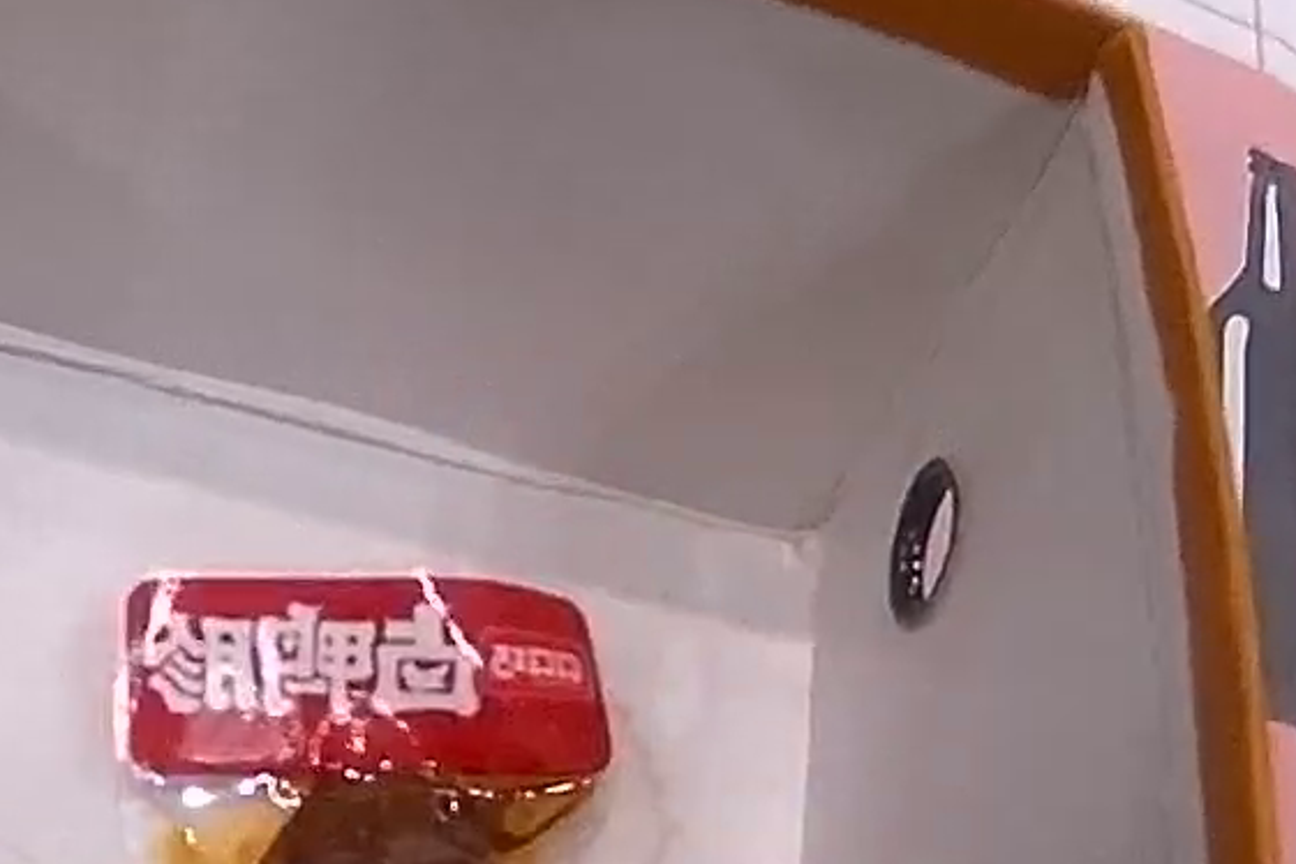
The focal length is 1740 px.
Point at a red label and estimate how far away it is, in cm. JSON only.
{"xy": [248, 673], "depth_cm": 23.3}
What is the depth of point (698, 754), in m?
0.26
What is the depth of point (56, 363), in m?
0.27
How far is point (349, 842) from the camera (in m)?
0.23
